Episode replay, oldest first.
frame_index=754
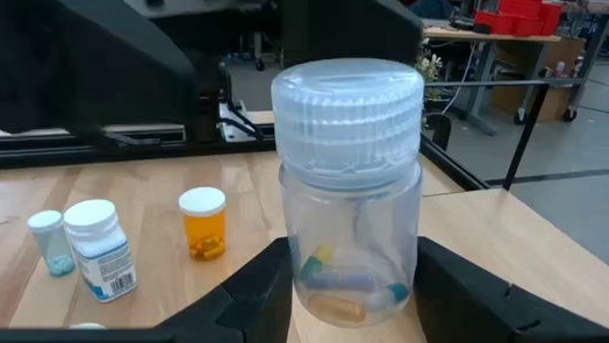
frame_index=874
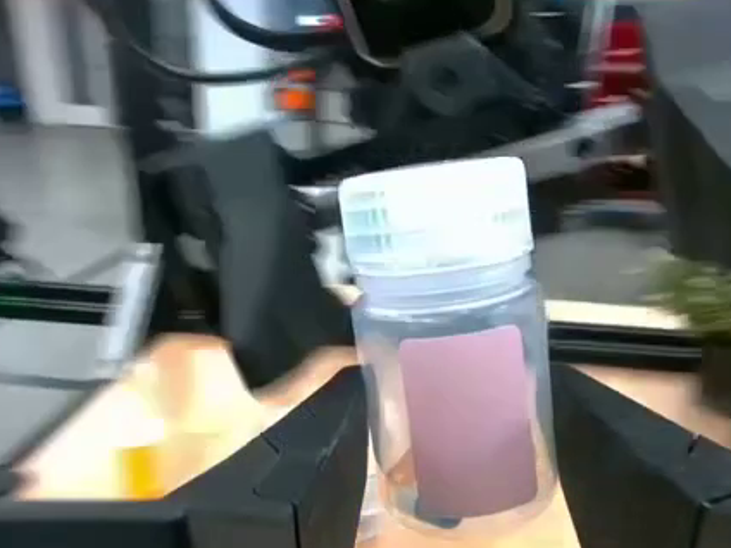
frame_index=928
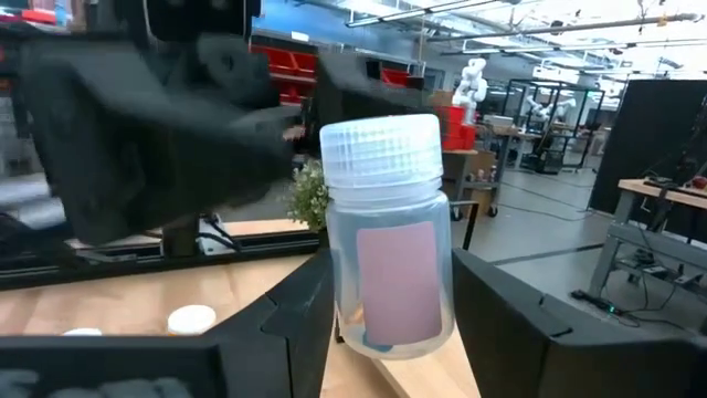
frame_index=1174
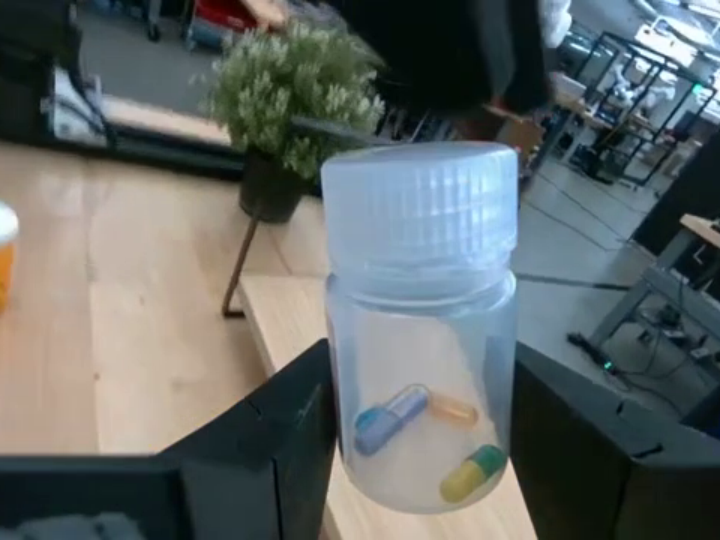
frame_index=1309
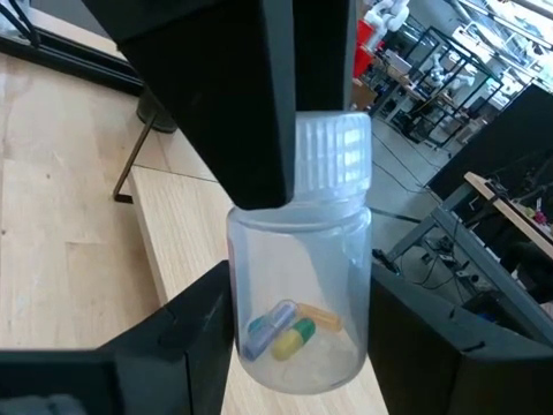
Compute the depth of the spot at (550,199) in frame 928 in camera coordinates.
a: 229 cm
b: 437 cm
b: 437 cm
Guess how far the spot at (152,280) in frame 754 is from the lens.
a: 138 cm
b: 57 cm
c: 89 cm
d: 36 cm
d: 36 cm
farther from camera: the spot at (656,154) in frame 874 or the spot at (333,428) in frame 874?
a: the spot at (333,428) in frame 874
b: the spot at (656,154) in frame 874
b: the spot at (656,154) in frame 874
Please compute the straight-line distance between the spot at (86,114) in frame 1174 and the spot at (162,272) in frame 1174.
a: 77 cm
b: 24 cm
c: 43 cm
b: 24 cm
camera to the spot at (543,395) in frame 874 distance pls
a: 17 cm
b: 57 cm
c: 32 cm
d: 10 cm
d: 10 cm
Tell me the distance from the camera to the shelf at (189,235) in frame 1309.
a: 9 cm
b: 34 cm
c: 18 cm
b: 34 cm
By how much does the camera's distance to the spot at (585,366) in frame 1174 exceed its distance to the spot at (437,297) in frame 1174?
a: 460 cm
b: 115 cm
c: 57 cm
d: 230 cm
d: 230 cm
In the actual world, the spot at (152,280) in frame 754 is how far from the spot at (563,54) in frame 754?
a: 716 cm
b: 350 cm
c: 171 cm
b: 350 cm
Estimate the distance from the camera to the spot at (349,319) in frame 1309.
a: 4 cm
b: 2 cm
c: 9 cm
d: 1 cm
c: 9 cm
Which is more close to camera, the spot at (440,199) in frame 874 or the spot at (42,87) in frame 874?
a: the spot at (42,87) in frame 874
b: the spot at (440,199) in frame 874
b: the spot at (440,199) in frame 874
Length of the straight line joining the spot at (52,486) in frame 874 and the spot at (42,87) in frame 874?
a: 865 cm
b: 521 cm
b: 521 cm
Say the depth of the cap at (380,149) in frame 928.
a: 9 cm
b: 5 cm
a: 9 cm
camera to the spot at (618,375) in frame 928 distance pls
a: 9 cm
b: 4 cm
b: 4 cm
